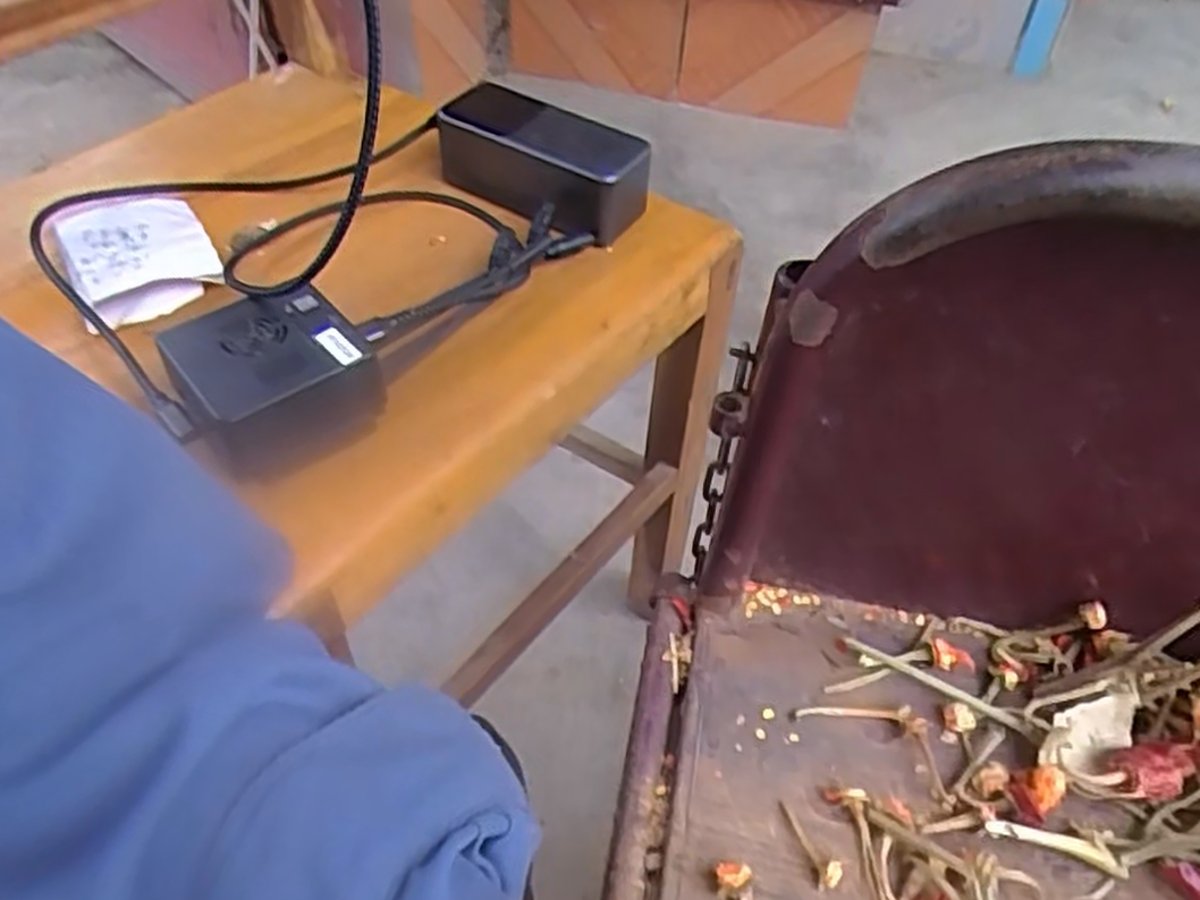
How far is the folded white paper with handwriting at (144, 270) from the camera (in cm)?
51.1
